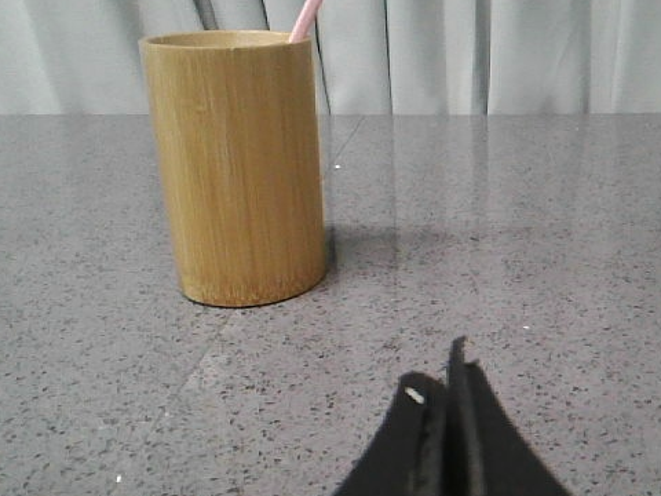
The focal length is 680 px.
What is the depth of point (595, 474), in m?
0.23
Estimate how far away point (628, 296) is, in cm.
35.4
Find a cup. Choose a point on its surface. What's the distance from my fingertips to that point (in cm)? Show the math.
Where the fingertips would meet: at (448, 422), depth: about 11.7 cm
Cup: at (232, 94), depth: about 30.8 cm
Forward = object depth - fingertip depth = 30.8 - 11.7 = 19.1 cm
Right of the fingertips: about -9.3 cm
Down from the fingertips: about -9.6 cm
Total distance = sqrt(forward^2 + right^2 + down^2) = sqrt(19.1^2 + (-9.3)^2 + (-9.6)^2) = 23.3 cm
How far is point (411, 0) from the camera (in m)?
0.71
